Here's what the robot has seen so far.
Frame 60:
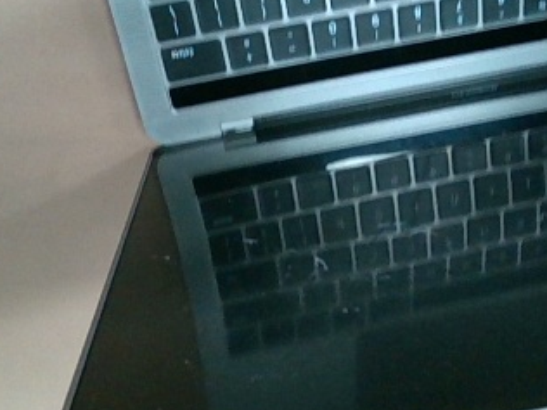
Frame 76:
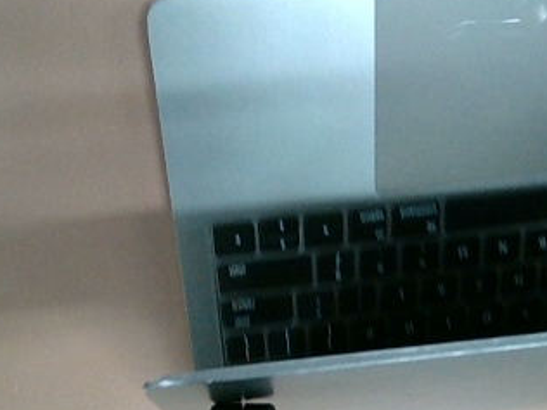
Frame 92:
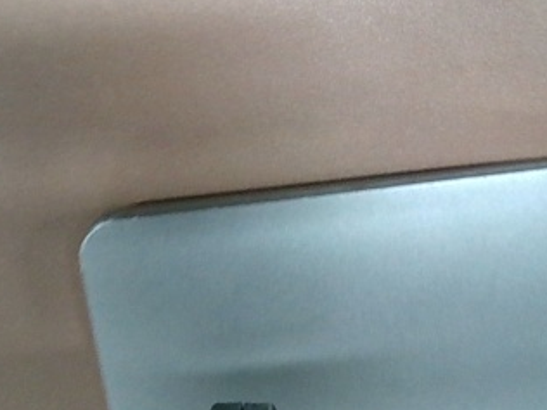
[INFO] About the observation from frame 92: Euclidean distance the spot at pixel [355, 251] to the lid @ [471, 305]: 3.7 cm
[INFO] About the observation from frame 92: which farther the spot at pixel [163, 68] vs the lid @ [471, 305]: the lid @ [471, 305]
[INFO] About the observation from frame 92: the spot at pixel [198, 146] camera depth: 16.4 cm
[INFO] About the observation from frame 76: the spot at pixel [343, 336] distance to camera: 31.2 cm
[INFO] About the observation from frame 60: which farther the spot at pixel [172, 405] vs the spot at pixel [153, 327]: the spot at pixel [153, 327]
